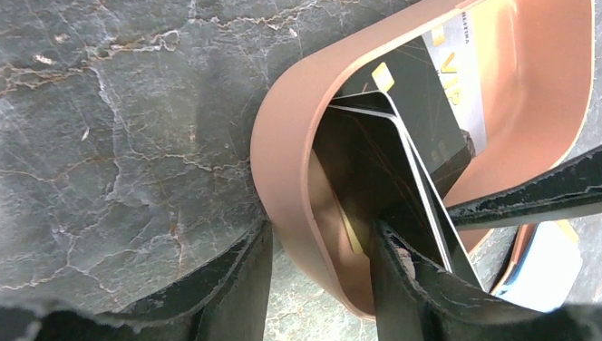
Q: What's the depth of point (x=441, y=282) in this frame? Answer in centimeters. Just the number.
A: 8.4
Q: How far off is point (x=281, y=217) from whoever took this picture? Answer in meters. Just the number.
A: 0.127
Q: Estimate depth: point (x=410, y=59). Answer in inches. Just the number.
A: 6.3
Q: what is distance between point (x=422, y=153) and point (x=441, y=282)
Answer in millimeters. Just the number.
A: 98
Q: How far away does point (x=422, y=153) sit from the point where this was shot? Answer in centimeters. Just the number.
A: 17.3
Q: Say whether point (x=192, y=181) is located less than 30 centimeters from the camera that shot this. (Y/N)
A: Y.
